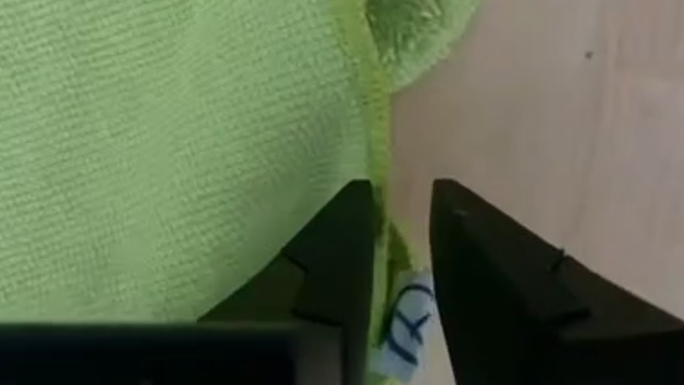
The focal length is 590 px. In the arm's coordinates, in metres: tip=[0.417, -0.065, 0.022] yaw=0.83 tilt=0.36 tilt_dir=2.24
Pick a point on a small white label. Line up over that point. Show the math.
Small white label: at (408, 317)
Spot straight below the gripper: (384, 196)
Gap right in the picture ≈ 0.004 m
Gap up in the picture ≈ -0.025 m
Picture right, in the arm's axes = (cos(yaw), sin(yaw)) = (cos(0.83), sin(0.83)) = (0.675, 0.738)
Picture up, in the arm's axes = (-sin(yaw), cos(yaw)) = (-0.738, 0.675)
Move = gap right * picture right + gap up * picture up = 0.004 * (0.675, 0.738) + (-0.025) * (-0.738, 0.675) = (0.021, -0.014) m
Goal = tip + move = (0.417, -0.065) + (0.021, -0.014) = (0.438, -0.079) m
Length of the move = sqrt(0.021^2 + (-0.014)^2) = 0.025 m
Lined up before moving (within 0.02 m)? 0.025 >= 0.02, so no
